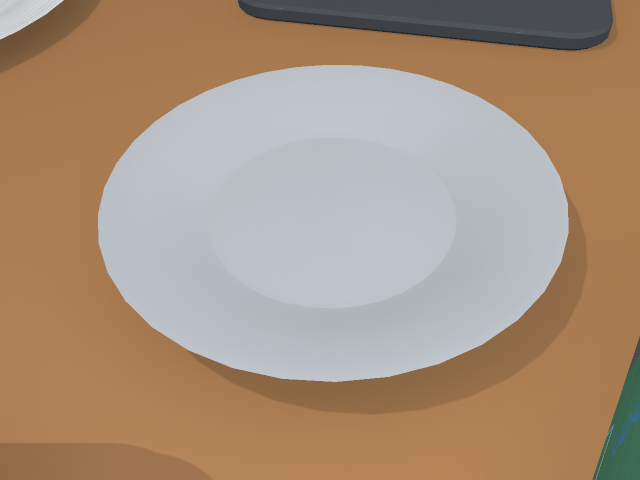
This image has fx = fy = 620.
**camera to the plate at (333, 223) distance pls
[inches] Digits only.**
9.4

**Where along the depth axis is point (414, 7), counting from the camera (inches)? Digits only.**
13.9

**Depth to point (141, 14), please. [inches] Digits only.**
15.0

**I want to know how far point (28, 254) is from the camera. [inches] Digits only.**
9.4

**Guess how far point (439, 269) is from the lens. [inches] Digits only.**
8.7

